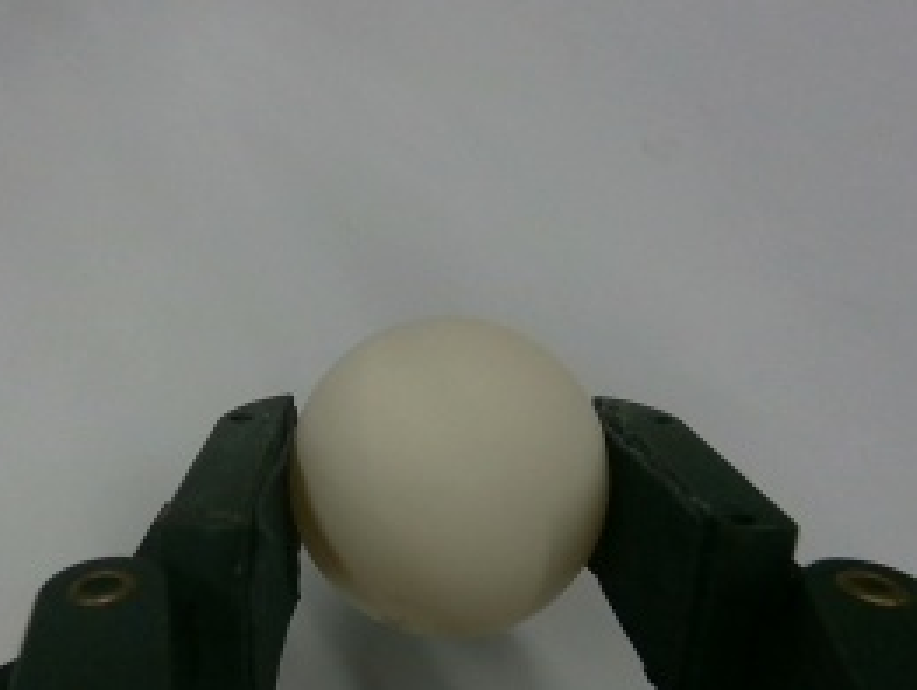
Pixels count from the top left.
<question>For the ball at (x=449, y=474), is its width over 3.2 in? (Y/N)</question>
<answer>N.</answer>
<question>Could you estimate how far the ball at (x=449, y=474) is from the camera?</question>
<answer>Along the camera's viewing axis, the ball at (x=449, y=474) is 3.1 in out.</answer>
